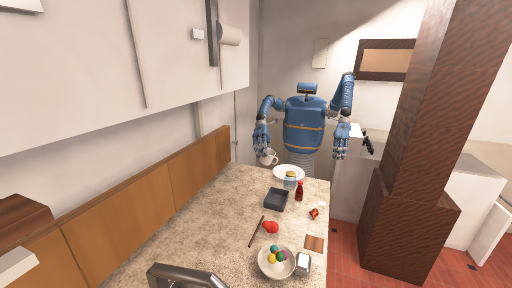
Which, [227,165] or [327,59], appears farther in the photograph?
[327,59]

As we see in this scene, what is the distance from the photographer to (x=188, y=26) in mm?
866

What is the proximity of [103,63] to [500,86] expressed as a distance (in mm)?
3201

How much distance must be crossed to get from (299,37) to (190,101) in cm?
202.2

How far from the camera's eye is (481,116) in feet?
6.91

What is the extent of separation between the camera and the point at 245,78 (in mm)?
1511

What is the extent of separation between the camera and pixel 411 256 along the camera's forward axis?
1684 millimetres

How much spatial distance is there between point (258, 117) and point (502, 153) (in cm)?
271.8

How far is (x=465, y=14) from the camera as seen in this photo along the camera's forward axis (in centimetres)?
107.6

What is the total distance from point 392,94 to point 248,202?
211.5cm

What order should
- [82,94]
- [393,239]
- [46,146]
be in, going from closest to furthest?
1. [82,94]
2. [46,146]
3. [393,239]

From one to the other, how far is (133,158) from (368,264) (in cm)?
216.0

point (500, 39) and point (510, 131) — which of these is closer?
point (500, 39)

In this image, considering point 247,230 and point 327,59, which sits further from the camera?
point 327,59

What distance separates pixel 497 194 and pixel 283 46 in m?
2.61

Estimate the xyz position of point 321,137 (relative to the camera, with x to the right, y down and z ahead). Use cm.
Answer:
(73.0, -7.2, 222.2)

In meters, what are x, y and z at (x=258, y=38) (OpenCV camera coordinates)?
(0.033, -1.374, 2.597)

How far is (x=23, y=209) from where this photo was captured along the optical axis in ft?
1.09

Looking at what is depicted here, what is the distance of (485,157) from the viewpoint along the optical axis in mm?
2206

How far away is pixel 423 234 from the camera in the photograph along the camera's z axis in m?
1.58

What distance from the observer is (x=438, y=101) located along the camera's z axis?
1.25m

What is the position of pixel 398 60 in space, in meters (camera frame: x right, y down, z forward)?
(1.537, -0.901, 2.150)

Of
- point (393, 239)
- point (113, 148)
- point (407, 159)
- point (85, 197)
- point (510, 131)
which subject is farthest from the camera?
point (510, 131)
